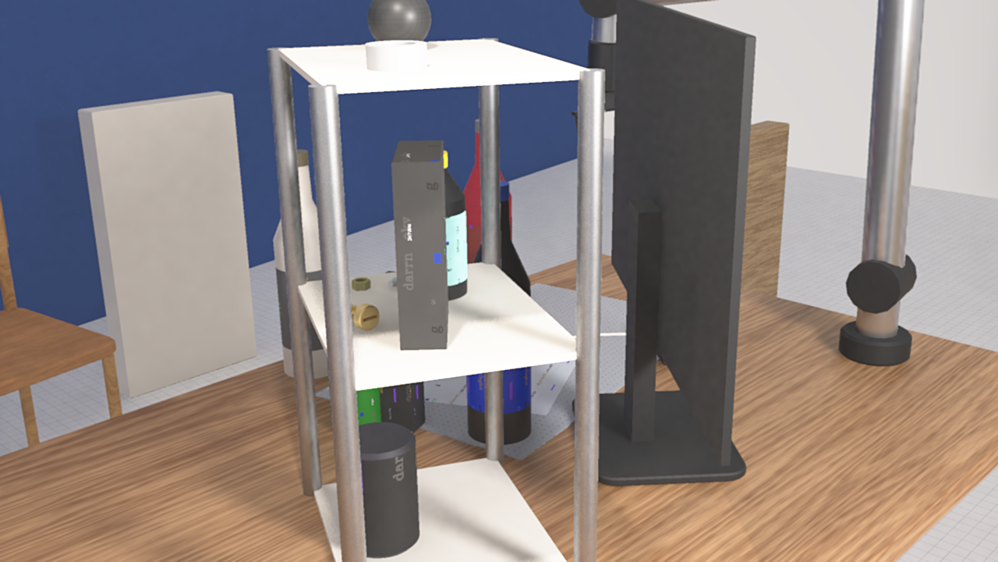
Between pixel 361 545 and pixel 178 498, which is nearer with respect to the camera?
pixel 361 545

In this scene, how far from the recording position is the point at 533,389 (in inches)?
53.84

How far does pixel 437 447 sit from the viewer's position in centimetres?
122.3

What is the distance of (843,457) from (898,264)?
1.122 feet

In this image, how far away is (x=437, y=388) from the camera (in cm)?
137.6

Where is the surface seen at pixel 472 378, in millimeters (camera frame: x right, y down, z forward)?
(-31, 113, 1213)

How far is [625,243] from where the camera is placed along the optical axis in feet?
4.441

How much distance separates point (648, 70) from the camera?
46.21 inches

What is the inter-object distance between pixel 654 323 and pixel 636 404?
0.323 feet

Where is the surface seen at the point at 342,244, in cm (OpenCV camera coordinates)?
(-11.5, -2.7, 77.4)

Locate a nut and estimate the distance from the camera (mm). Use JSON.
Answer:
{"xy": [361, 284], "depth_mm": 1027}

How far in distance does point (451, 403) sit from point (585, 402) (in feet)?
1.552

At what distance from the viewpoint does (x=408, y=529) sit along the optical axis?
3.279 ft

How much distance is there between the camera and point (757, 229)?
3.276 meters

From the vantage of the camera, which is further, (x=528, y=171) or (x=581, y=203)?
(x=528, y=171)

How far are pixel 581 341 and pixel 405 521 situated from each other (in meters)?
0.268

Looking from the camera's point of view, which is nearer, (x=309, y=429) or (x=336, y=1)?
(x=309, y=429)

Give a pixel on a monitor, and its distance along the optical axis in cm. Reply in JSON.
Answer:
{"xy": [677, 243], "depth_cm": 105.5}

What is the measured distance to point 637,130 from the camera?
125.0 cm
